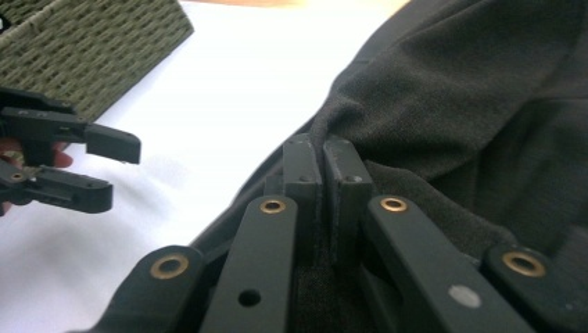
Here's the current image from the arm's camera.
How far from the camera would you say the dark fabric at (470, 89) is?
~16.6 centimetres
Say the depth of point (413, 235).
~6.6 centimetres
What's the distance from my viewpoint to point (168, 108)?
~35.9 centimetres
